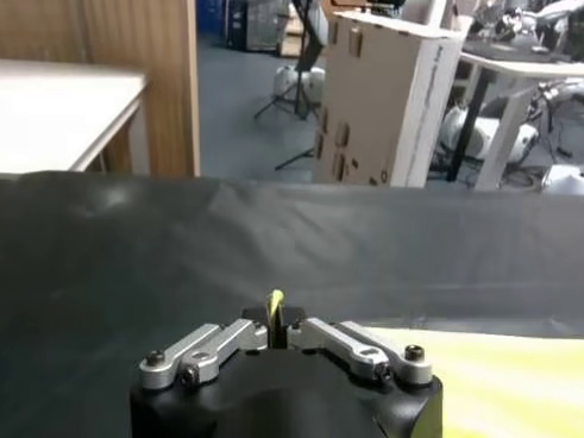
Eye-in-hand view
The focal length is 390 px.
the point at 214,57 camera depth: 513 cm
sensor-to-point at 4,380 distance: 19 cm
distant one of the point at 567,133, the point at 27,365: the point at 567,133
